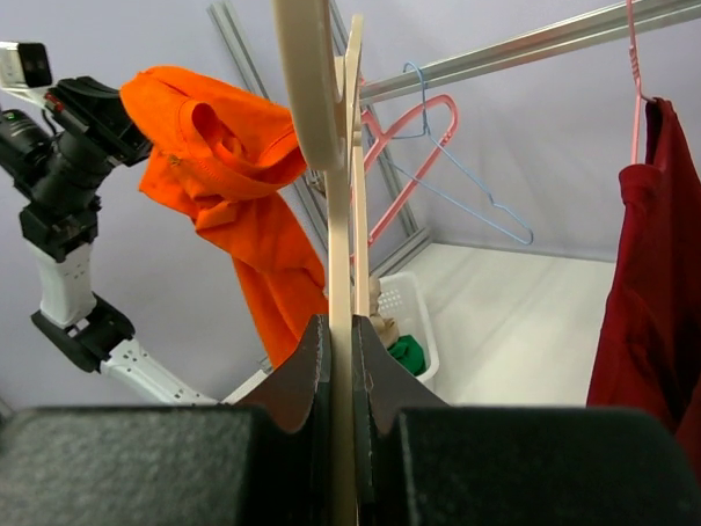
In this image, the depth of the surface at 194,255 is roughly 94.8 centimetres.
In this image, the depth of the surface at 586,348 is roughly 75.5 centimetres.
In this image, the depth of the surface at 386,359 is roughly 10.0 centimetres.
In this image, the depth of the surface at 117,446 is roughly 3.2 centimetres.
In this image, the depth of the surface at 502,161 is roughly 100.2 centimetres.
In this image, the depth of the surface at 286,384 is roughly 8.7 centimetres.
